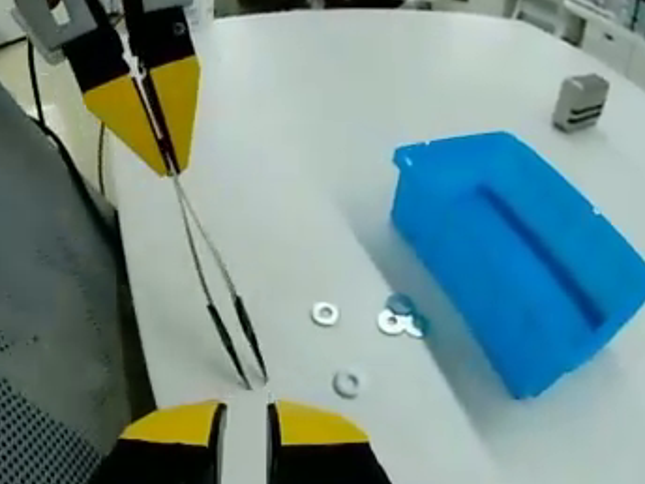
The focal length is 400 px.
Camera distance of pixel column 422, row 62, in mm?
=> 519 millimeters
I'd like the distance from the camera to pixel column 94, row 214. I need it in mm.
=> 229 millimeters
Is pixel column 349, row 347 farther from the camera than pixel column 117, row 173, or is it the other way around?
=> pixel column 117, row 173
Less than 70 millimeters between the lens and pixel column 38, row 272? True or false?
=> false
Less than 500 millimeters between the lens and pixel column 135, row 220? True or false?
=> true
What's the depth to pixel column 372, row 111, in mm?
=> 386 millimeters
